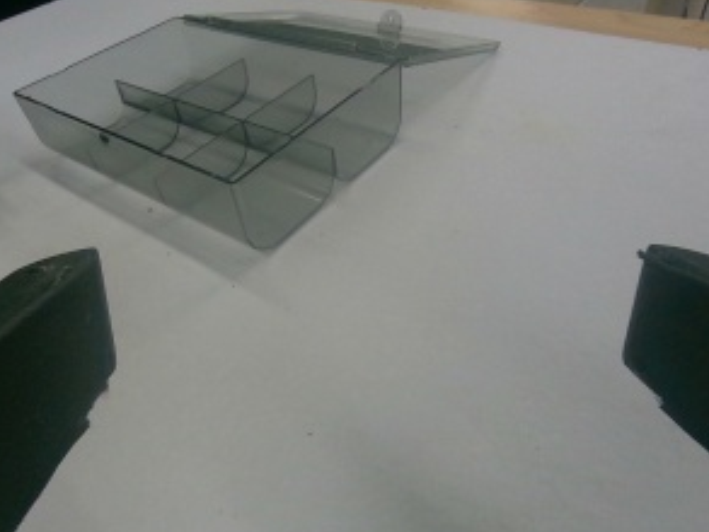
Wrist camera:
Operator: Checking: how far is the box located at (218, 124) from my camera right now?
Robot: It's roughly 28.9 cm from the lens.
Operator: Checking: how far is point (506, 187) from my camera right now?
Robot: It's roughly 25.8 cm from the lens.
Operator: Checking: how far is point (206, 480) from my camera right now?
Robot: It's roughly 16.4 cm from the lens.
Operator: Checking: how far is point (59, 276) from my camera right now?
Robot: It's roughly 6.7 cm from the lens.
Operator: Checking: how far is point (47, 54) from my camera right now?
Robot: It's roughly 45.0 cm from the lens.
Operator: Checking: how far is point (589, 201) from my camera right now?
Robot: It's roughly 24.5 cm from the lens.
